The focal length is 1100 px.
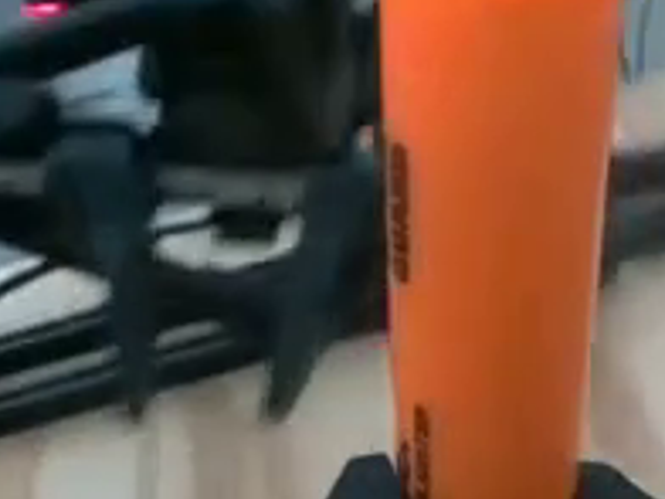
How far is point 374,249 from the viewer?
0.365 meters

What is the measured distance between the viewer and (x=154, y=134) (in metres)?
0.340

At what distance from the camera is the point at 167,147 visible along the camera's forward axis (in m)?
0.341

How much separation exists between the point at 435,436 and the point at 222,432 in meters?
0.514

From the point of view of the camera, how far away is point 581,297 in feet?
0.290

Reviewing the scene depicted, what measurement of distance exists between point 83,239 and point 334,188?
83 mm

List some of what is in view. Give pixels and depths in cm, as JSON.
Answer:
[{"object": "orange marker", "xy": [493, 201], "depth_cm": 8.2}]

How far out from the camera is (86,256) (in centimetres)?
35.7

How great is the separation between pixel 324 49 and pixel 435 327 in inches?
9.79

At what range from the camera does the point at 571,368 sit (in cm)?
9.0

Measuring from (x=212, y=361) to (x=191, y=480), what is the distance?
81 millimetres

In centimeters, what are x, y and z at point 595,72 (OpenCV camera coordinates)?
(1.9, -1.3, 8.0)

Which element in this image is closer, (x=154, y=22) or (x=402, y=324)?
(x=402, y=324)

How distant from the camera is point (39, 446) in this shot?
631 mm

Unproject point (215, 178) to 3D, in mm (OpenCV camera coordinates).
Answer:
(-35, -21, 337)

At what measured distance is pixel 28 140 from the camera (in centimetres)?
34.0

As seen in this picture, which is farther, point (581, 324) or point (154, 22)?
point (154, 22)
